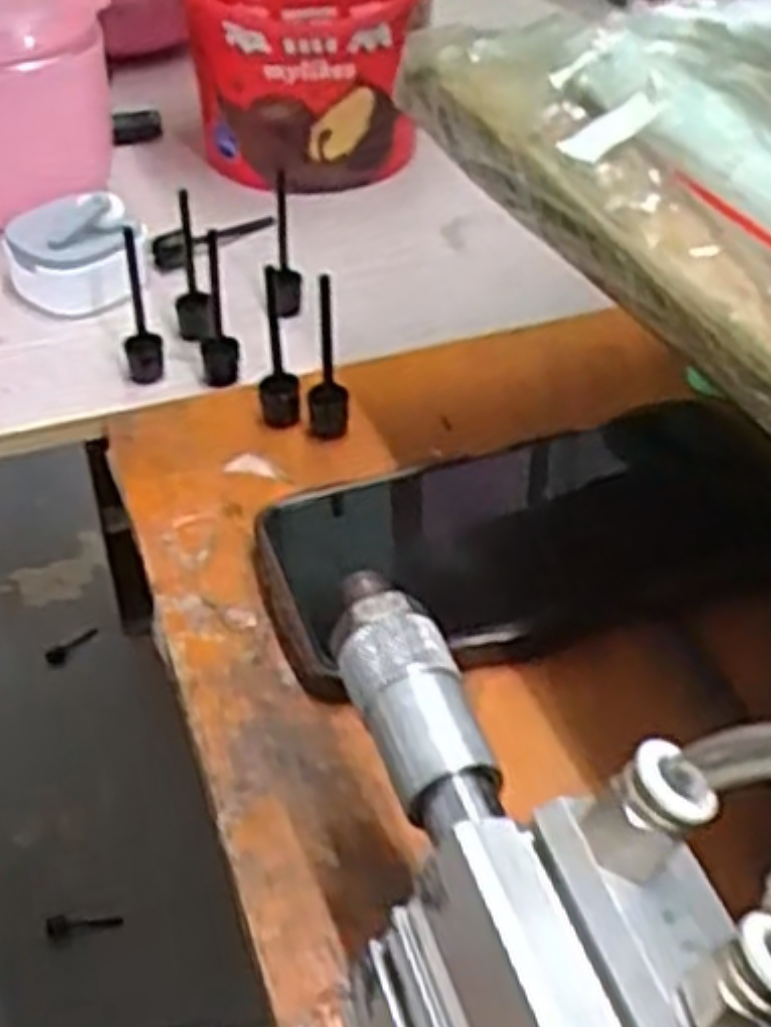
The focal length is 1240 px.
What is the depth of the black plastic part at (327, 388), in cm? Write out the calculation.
Opposite edges: (328, 275), (327, 442)
Actual span ~ 5.8 cm
Span in the image = sqrt((328 - 327)**2 + (442 - 275)**2) = 167 px
Distance from the camera = focal length * actual span / span in the image = 1240 * 5.8 / 167 = 43.1 cm
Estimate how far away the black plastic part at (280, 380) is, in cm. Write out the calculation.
Opposite edges: (268, 266), (282, 430)
Actual span ~ 5.8 cm
Span in the image = sqrt((282 - 268)**2 + (430 - 266)**2) = 165 px
Distance from the camera = focal length * actual span / span in the image = 1240 * 5.8 / 165 = 43.6 cm
